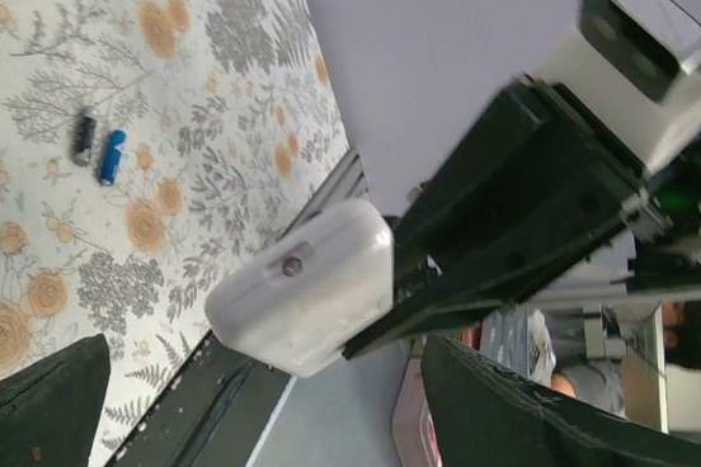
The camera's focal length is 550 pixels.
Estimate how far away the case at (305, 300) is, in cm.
14.7
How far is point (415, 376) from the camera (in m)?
0.929
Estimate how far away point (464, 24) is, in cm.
71.1
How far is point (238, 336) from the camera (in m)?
0.144
